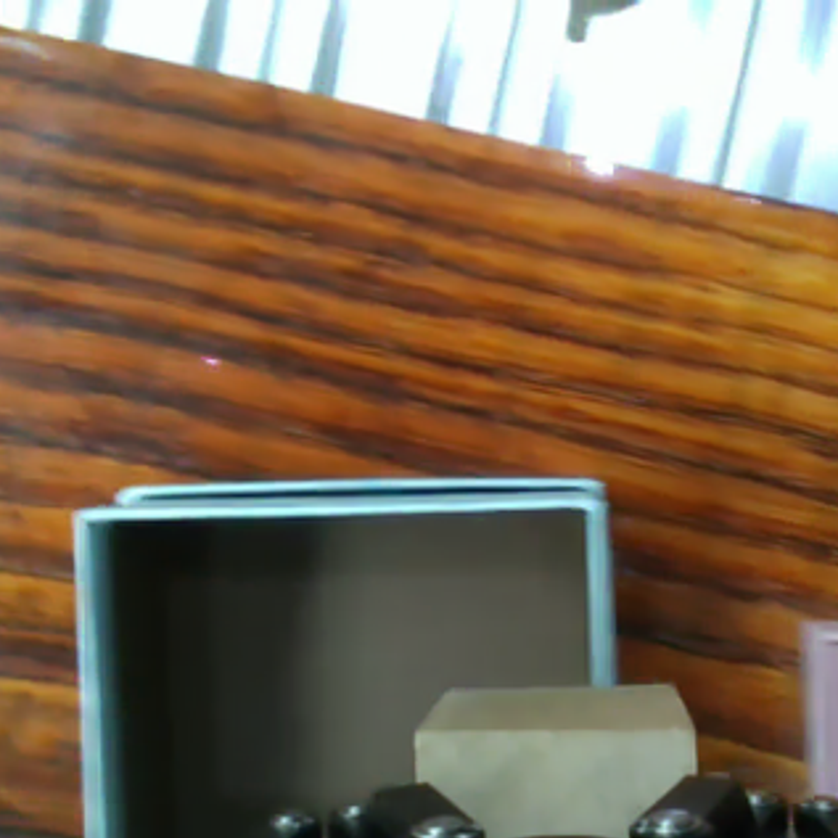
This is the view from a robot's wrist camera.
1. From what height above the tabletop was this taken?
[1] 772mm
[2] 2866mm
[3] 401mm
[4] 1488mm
[3] 401mm
